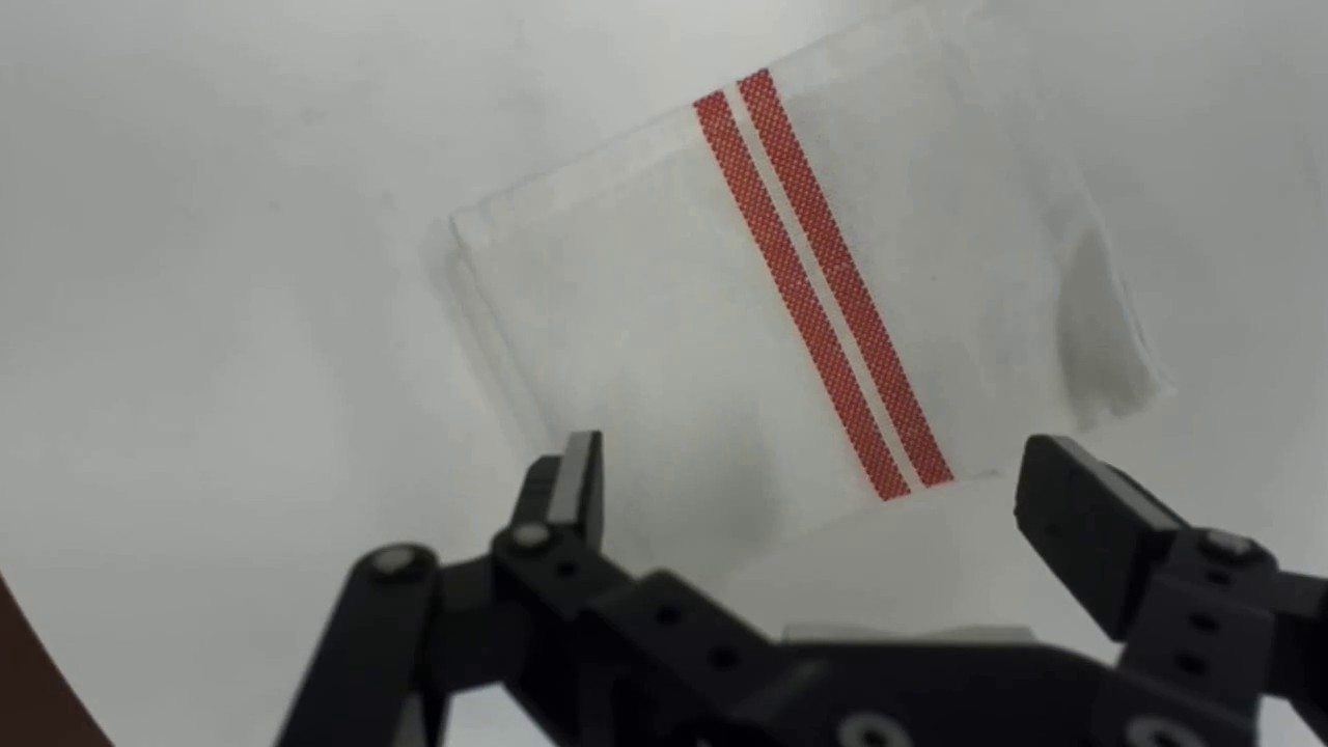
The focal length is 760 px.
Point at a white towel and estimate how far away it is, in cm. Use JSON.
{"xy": [800, 292], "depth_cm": 25.1}
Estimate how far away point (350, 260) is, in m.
0.285
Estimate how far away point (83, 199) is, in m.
0.294
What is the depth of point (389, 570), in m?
0.104
